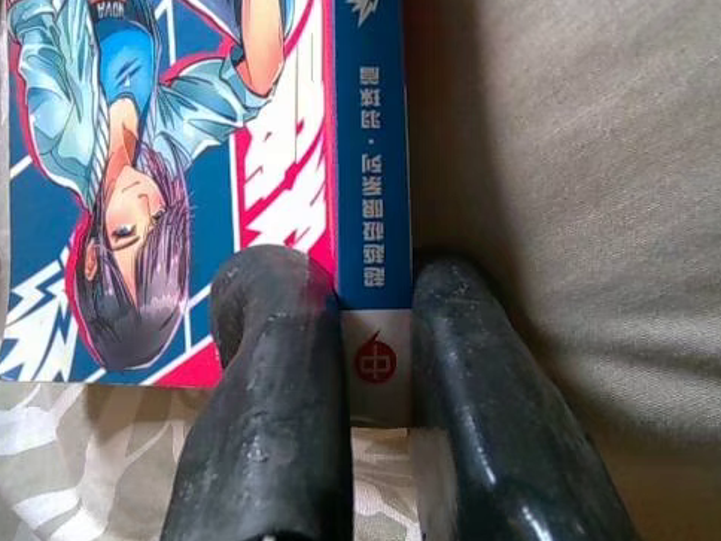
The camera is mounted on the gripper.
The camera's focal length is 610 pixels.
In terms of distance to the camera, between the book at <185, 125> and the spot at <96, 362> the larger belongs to the spot at <96, 362>.
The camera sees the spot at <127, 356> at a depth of 15.8 centimetres.
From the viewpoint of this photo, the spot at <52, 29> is 18.9 centimetres away.
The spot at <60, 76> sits 18.6 centimetres from the camera.
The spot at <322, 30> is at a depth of 9.8 centimetres.
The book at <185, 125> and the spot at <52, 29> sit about 8.6 centimetres from each other.
